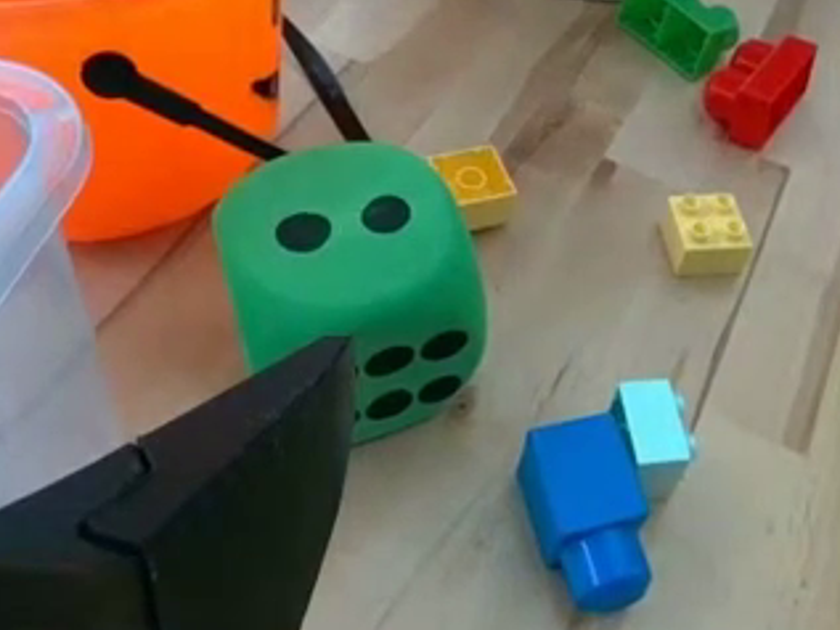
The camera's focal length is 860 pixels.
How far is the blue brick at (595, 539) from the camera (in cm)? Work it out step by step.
Physical size ≈ 6.0 cm
Edge pixels: (562, 424), (616, 607)
Size in pixels = √((616 - 562)² + (607 - 424)²) = 191 px
Distance from the camera = focal length × physical size / size in pixels = 860 × 6.0 / 191 = 27.0 cm
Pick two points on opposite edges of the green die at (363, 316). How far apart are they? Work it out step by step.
Physical size ≈ 10.3 cm
Edge pixels: (320, 149), (393, 428)
Size in pixels = √((393 - 320)² + (428 - 149)²) = 288 px
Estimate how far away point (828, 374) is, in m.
0.36
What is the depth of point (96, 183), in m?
0.32
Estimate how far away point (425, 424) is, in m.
0.33
